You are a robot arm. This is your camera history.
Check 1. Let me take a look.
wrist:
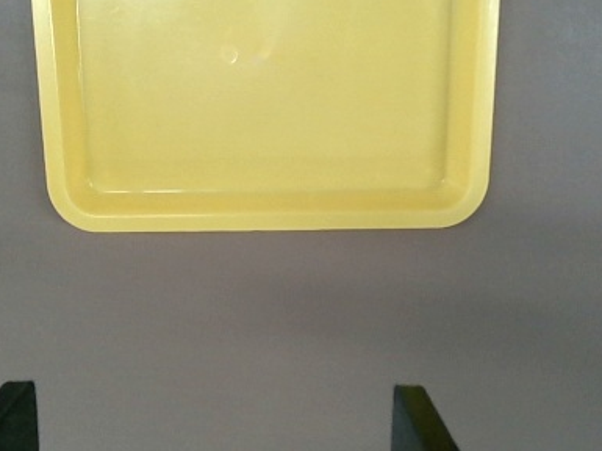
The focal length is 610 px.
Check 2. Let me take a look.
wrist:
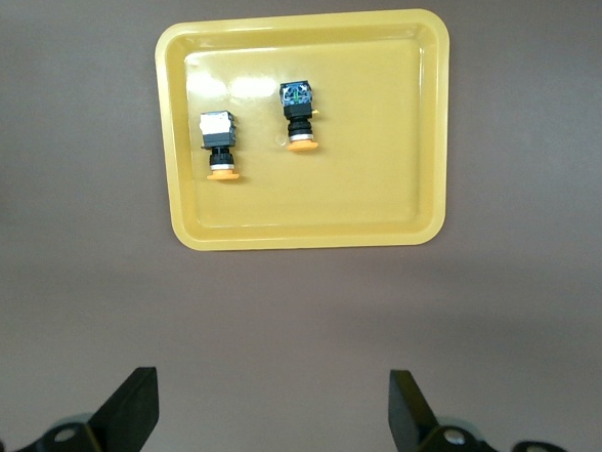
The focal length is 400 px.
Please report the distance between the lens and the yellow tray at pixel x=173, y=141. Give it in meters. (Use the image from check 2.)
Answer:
0.479
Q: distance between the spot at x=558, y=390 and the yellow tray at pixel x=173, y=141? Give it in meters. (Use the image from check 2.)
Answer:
0.605
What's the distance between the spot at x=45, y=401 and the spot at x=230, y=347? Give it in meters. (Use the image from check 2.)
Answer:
0.296
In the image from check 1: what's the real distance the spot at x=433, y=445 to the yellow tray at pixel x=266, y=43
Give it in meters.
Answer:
0.379
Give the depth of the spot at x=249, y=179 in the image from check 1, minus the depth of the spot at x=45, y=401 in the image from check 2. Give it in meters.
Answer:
-0.097
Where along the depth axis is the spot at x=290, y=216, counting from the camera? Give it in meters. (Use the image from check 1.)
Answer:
0.473
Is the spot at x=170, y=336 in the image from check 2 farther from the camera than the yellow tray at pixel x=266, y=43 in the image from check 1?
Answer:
Yes
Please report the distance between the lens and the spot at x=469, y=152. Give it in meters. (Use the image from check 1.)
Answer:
0.469
